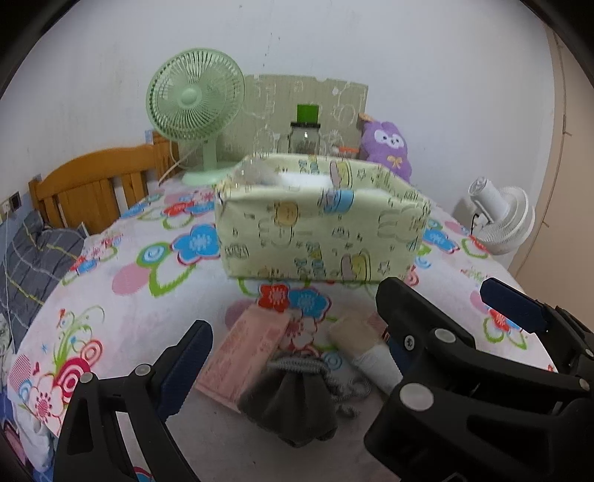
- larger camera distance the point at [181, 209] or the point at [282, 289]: The point at [181, 209].
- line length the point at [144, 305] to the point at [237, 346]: 116 millimetres.
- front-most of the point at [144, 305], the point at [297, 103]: The point at [144, 305].
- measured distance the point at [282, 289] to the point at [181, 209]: 275 millimetres.
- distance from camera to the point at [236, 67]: 319 millimetres.
